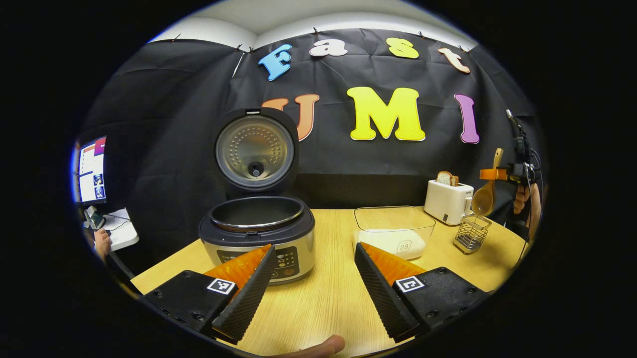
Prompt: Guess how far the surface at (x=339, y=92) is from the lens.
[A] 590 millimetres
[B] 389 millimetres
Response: A

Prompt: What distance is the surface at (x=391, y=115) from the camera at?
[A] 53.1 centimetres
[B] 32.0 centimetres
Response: A

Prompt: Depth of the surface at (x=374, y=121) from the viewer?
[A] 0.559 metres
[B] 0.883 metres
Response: A

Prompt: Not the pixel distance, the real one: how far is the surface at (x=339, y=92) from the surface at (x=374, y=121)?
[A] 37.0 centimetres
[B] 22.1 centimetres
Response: B

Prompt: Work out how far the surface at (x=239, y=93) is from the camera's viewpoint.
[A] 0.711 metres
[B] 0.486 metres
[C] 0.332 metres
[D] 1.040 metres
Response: A

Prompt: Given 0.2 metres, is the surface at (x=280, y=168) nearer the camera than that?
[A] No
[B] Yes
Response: A

